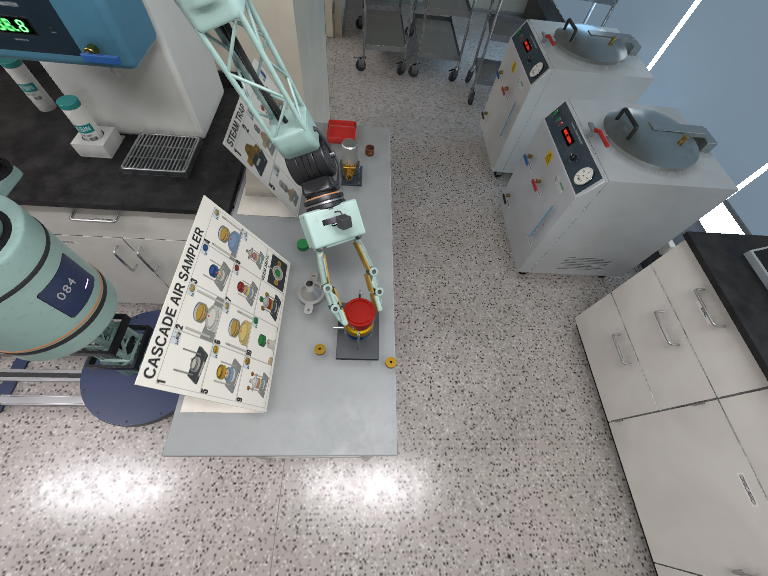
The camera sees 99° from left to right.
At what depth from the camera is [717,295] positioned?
112.2 centimetres

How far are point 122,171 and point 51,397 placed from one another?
1.139 m

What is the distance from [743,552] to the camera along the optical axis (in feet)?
3.348

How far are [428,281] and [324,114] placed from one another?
132.0cm

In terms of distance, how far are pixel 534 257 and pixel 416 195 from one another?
3.058 ft

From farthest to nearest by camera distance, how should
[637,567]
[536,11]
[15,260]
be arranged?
[536,11] → [637,567] → [15,260]

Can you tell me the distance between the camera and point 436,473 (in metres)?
1.494

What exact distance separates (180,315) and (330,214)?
349mm

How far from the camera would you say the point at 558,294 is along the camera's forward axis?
2.043 m

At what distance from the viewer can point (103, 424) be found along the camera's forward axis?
1.473 metres

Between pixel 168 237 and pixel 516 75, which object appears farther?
pixel 516 75

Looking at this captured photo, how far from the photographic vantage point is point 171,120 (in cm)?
113.7

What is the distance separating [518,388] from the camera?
5.656ft

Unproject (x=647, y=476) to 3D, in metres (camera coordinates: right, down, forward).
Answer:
(1.087, 0.778, 1.360)

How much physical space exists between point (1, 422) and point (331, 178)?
191.7cm

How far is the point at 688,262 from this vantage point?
1.225m

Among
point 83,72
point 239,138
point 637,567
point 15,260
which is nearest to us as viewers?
point 15,260

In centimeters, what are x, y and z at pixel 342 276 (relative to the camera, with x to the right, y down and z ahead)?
(-12.3, -3.4, 97.6)

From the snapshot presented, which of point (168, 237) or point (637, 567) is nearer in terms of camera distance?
point (168, 237)

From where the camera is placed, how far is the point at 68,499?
1331 millimetres

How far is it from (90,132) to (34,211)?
0.325m

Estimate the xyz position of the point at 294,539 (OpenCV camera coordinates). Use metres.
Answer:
(-0.362, 1.016, 1.332)

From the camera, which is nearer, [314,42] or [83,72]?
[83,72]
